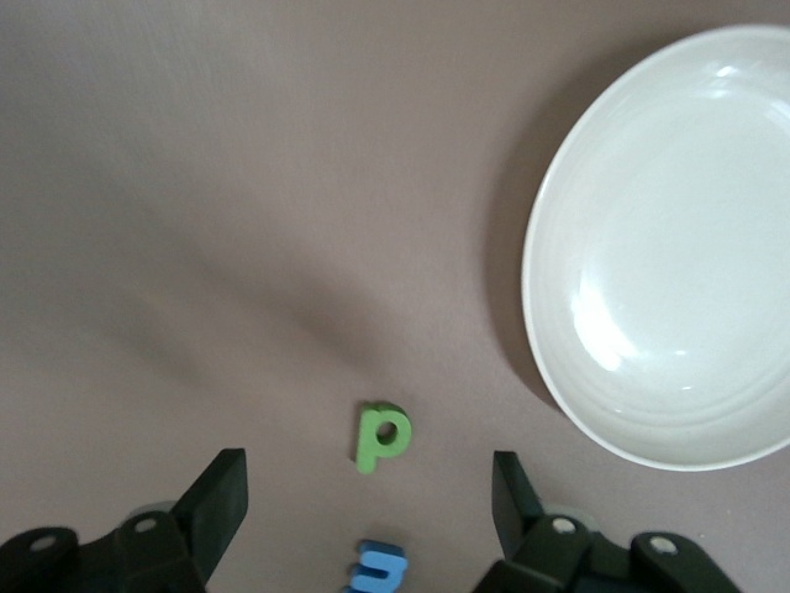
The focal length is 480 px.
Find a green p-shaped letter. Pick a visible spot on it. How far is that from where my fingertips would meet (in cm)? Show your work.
Where the fingertips would meet: pixel (368, 482), depth ~ 16.4 cm
Green p-shaped letter: pixel (377, 441), depth ~ 22.3 cm
Forward = object depth - fingertip depth = 22.3 - 16.4 = 5.9 cm
Right of the fingertips ~ 0.0 cm
Down from the fingertips ~ 0.3 cm
Total distance = sqrt(forward**2 + right**2 + down**2) = sqrt(5.9**2 + 0.0**2 + 0.3**2) = 5.9 cm
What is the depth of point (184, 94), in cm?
18.8
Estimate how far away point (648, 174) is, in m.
0.22
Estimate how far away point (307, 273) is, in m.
0.21
